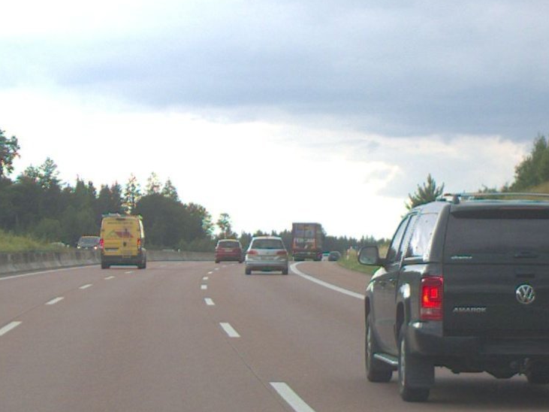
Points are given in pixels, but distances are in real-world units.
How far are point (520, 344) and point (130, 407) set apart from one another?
3.36m

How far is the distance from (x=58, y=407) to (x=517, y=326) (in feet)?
12.8

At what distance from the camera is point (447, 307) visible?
2060cm

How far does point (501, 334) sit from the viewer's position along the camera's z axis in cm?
2083

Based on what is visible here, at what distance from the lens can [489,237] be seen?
2100 cm

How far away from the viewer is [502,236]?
2076cm

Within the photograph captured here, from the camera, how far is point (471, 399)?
21.3 metres

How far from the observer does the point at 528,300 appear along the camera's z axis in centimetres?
2075

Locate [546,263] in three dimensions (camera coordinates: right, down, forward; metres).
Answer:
(2.17, 0.46, 20.82)

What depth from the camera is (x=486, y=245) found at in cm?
2085

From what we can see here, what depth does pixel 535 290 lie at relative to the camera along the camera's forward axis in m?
20.8

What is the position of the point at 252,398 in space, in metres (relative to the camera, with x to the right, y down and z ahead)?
(-0.19, 1.71, 23.06)

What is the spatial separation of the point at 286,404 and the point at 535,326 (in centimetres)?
258

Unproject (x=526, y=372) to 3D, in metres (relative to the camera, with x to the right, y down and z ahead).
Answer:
(2.06, 1.35, 21.14)

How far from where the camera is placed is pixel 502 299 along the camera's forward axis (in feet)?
68.3
